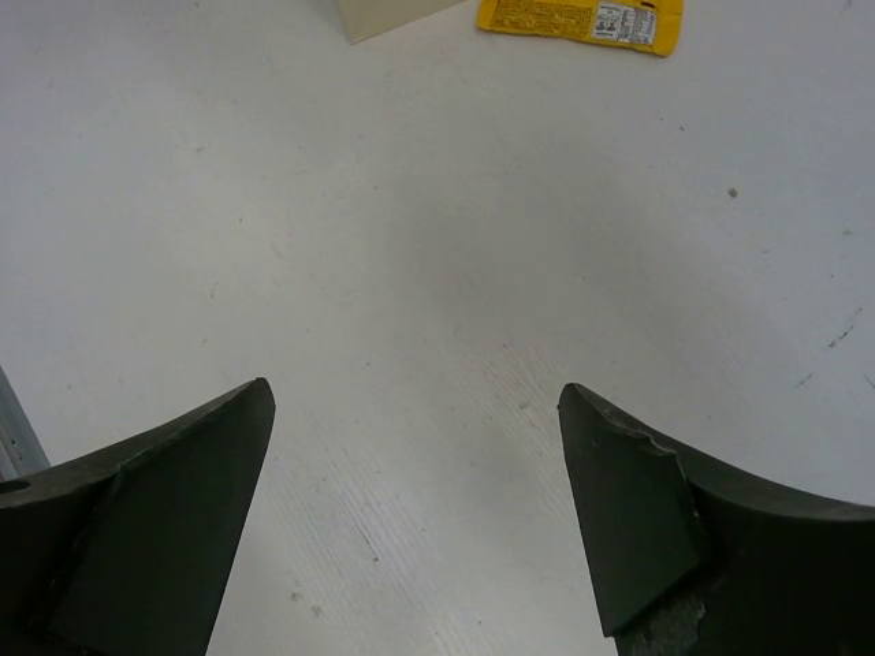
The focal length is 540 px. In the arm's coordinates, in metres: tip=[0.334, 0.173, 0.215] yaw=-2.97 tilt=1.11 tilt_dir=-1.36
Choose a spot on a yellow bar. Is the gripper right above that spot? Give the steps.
Yellow bar: pixel (581, 19)
Spot straight below the gripper: (452, 431)
Gap right in the picture ≈ 0.090 m
Gap up in the picture ≈ 0.281 m
Picture right, in the arm's axes = (cos(yaw), sin(yaw)) = (cos(-2.97), sin(-2.97)) = (-0.985, -0.171)
Picture up, in the arm's axes = (-sin(yaw), cos(yaw)) = (0.171, -0.985)
Move = gap right × picture right + gap up × picture up = 0.090 × (-0.985, -0.171) + 0.281 × (0.171, -0.985) = (-0.041, -0.292) m
Goal = tip + move = (0.334, 0.173) + (-0.041, -0.292) = (0.293, -0.119) m
Length of the move = √((-0.041)² + (-0.292)²) = 0.295 m
Lined up (within 0.02 m)? 0.295 ≥ 0.02, so no
